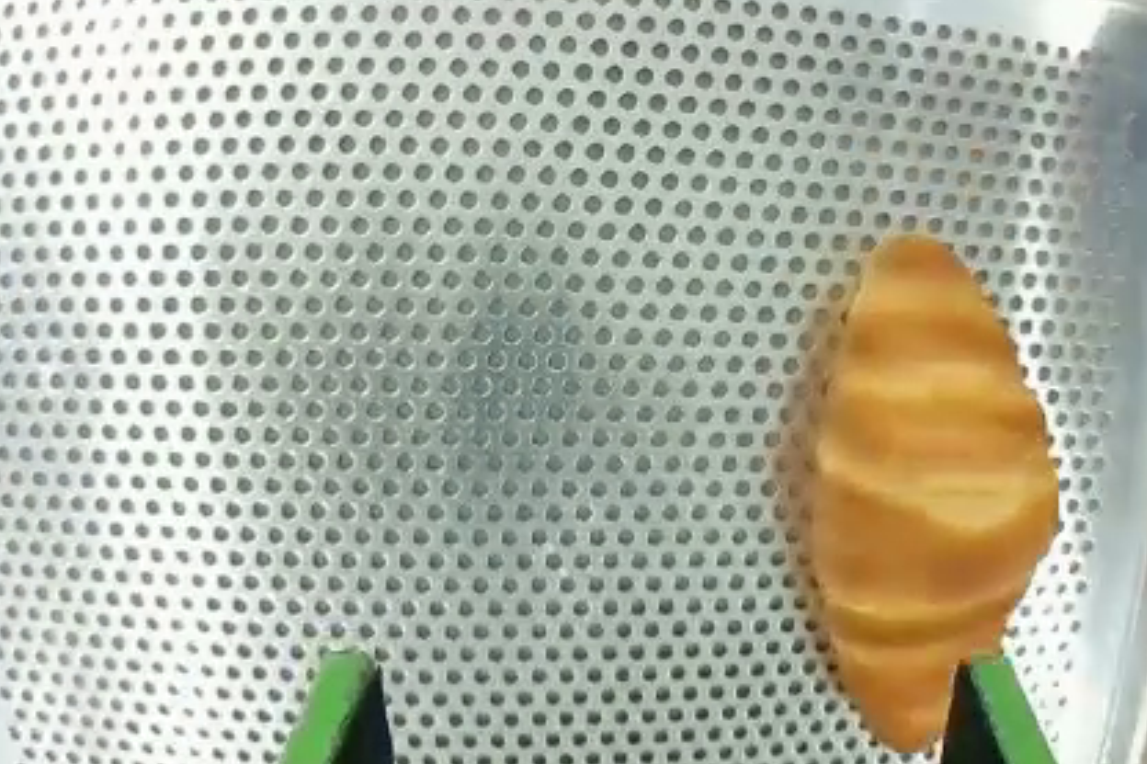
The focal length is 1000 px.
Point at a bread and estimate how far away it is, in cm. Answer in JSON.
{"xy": [933, 508], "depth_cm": 23.6}
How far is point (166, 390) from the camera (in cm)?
24.8
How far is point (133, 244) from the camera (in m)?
0.24
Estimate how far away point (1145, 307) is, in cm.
29.0
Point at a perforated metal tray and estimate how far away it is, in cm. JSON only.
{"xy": [365, 255], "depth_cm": 25.1}
